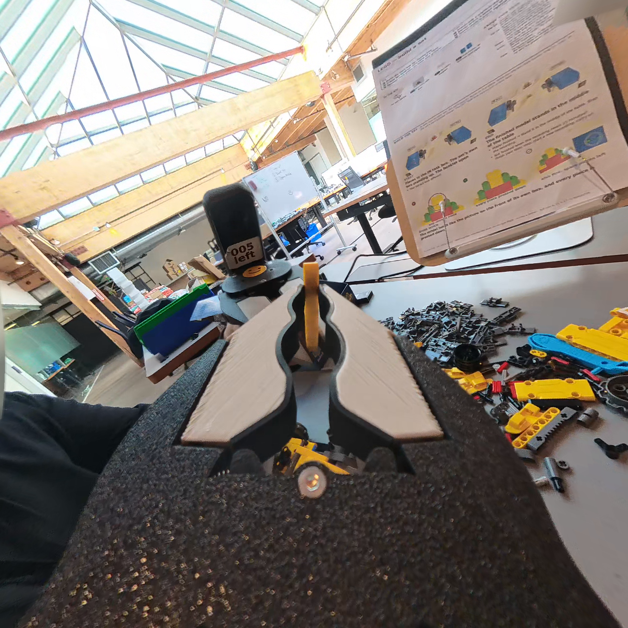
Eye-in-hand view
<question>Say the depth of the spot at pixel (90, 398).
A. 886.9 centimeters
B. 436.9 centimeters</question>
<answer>B</answer>
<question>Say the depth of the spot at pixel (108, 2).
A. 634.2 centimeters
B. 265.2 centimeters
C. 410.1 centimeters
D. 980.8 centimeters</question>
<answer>C</answer>
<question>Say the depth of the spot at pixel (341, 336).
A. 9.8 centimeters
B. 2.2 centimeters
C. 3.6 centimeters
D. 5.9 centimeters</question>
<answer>A</answer>
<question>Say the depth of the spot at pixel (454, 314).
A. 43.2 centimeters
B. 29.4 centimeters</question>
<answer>A</answer>
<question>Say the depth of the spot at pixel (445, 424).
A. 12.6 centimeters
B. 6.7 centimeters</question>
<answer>B</answer>
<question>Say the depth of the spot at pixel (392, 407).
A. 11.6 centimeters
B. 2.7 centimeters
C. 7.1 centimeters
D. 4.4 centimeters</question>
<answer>C</answer>
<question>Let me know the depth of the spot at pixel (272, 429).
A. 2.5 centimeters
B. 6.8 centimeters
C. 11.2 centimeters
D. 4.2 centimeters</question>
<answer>B</answer>
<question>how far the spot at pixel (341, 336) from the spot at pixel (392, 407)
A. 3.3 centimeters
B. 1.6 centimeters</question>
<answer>A</answer>
